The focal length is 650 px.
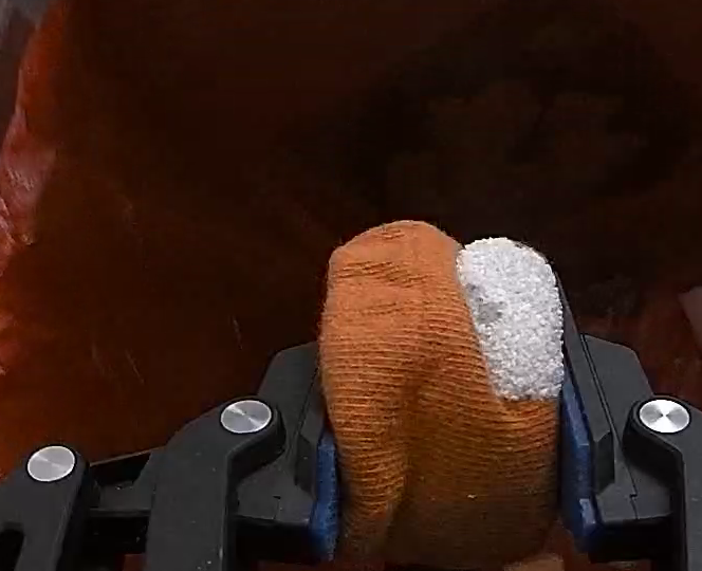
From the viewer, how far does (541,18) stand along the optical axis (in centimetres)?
20.4

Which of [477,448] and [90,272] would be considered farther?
[90,272]

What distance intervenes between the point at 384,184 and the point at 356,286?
0.212 meters

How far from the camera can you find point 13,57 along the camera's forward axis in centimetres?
57.4

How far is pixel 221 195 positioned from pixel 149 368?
8.8 cm

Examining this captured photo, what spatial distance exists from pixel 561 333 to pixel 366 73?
16.6 centimetres

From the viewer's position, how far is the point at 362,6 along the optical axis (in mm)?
204

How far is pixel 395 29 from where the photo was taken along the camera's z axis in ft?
0.696

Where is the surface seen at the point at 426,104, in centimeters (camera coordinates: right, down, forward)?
(3.0, -7.2, 25.0)

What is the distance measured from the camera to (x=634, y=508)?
0.070 meters

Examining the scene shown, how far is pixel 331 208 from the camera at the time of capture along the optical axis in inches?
12.65

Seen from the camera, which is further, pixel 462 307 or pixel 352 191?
pixel 352 191

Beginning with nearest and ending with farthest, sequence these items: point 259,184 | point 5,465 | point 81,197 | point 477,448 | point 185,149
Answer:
point 477,448, point 5,465, point 81,197, point 185,149, point 259,184

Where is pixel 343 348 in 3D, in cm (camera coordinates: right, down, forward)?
(-0.1, 0.9, 8.9)

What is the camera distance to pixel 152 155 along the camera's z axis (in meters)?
0.226

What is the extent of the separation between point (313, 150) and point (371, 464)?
211 mm

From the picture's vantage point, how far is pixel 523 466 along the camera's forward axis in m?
0.085

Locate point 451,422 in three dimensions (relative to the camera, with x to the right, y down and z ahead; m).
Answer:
(0.013, 0.019, 0.085)

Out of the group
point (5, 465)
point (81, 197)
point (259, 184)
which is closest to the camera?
point (5, 465)

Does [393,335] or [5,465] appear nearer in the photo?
[393,335]

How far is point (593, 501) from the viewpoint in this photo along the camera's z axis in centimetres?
7.3

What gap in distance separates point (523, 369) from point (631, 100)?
7.89 inches

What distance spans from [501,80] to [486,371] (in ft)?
0.581
